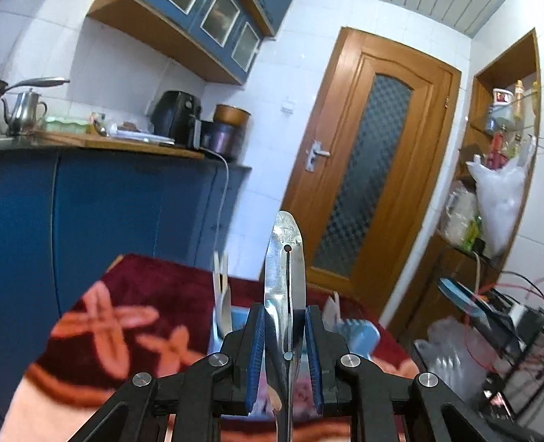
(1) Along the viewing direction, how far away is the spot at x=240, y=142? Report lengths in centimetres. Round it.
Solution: 147 centimetres.
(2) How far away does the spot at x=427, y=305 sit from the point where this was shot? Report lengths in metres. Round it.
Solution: 0.76 metres.
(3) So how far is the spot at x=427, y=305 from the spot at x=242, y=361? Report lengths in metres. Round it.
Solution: 0.92 metres.
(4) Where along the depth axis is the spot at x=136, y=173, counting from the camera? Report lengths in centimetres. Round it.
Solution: 71 centimetres.
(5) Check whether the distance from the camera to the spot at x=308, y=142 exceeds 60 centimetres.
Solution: Yep.
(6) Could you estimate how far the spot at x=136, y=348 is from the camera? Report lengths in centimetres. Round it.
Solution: 25 centimetres.
